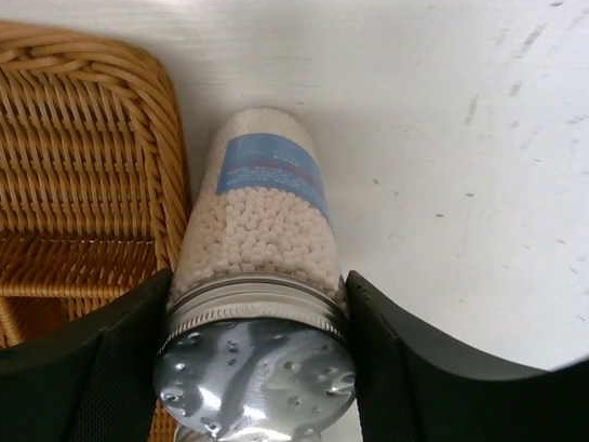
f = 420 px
the bottle @ (262, 216) depth	14 cm.
pixel (84, 104) depth from viewpoint	21 cm.
camera distance difference pixel (289, 51) vs pixel (251, 364)	11 cm.
pixel (390, 26) z-depth	21 cm.
depth reading for pixel (353, 191)	26 cm.
measured depth of pixel (510, 258)	30 cm.
pixel (477, 311) distance from lens	33 cm.
straight-line distance pixel (353, 191) to the bottle @ (262, 216)	13 cm.
